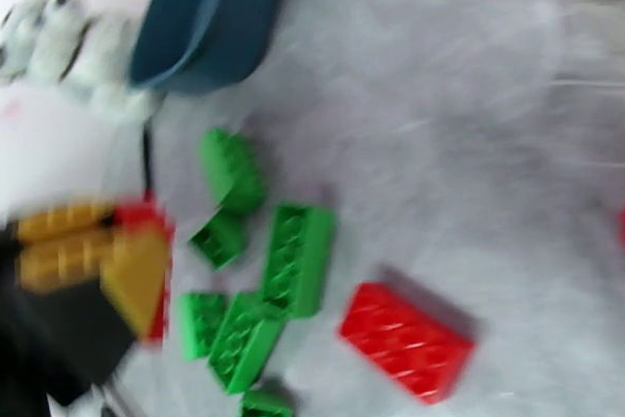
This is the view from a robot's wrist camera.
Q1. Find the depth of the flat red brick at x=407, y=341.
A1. 19.4 centimetres

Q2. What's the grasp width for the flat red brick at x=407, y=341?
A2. 3.3 centimetres

